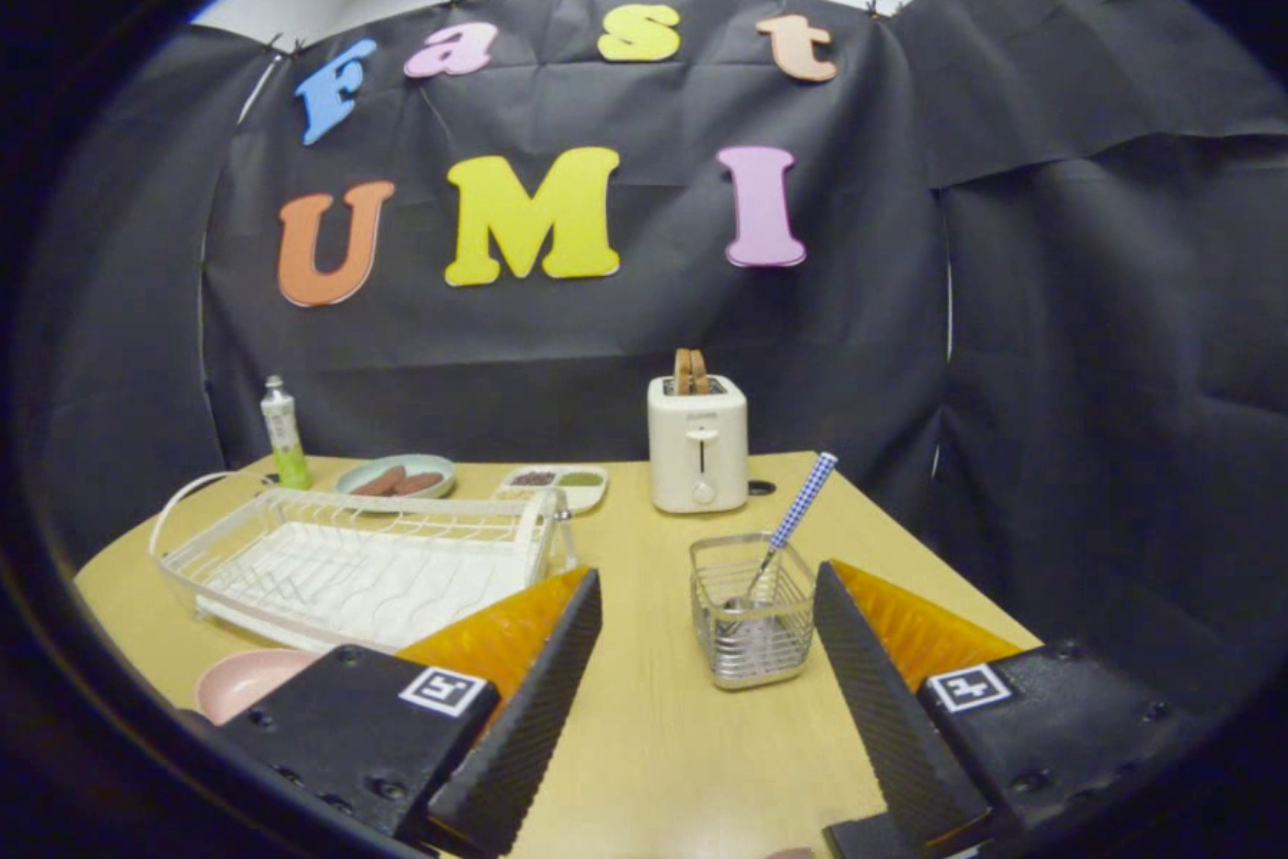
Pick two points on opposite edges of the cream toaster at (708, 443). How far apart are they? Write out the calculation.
Actual span ~ 11.5 cm
Endpoints: (649, 446), (745, 442)
Apparent span = sqrt((745 - 649)**2 + (446 - 442)**2) = 96 px
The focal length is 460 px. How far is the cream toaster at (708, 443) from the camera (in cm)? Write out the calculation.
Depth = focal length * actual span / apparent span = 460 * 11.5 / 96 = 55.1 cm
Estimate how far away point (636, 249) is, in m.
0.834
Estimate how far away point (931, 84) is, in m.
0.746
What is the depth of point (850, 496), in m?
0.585
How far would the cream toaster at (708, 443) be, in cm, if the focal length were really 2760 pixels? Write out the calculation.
Depth = focal length * actual span / apparent span = 2760 * 11.5 / 96 = 330.6 cm
